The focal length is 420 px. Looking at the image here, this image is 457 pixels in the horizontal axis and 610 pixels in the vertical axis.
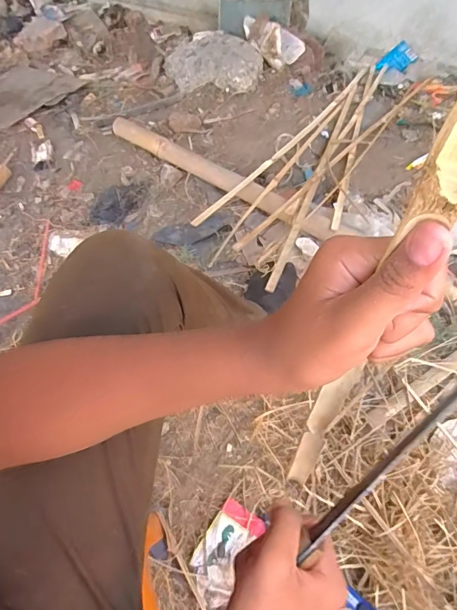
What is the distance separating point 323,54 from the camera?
1.233 m

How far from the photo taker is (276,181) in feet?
3.147

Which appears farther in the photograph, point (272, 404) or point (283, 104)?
point (283, 104)

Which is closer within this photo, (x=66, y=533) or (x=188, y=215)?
(x=66, y=533)

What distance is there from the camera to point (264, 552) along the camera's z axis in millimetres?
288

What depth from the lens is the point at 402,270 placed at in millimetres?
188

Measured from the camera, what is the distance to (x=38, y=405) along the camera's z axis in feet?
0.916

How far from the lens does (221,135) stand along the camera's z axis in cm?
110.6

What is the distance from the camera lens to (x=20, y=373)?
278 mm

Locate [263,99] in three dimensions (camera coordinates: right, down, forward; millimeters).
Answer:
(96, -570, 1168)

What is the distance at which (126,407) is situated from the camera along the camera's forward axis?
11.12 inches

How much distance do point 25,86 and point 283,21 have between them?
789mm

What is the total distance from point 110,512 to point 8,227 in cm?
86.0

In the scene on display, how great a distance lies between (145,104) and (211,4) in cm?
47.4

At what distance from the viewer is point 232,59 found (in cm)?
116.5

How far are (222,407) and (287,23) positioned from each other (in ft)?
3.860

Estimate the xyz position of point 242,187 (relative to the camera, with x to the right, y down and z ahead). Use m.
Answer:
(0.033, -0.266, 0.958)

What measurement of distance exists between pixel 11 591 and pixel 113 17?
1694 mm

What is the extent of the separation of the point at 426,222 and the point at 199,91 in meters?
1.167

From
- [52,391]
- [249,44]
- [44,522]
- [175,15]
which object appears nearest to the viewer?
[52,391]

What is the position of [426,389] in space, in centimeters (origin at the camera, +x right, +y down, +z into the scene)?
(34.9, 14.9, 74.3)

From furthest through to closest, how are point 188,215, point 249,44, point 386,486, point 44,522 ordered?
point 249,44 → point 188,215 → point 386,486 → point 44,522

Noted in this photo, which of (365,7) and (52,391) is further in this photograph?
(365,7)
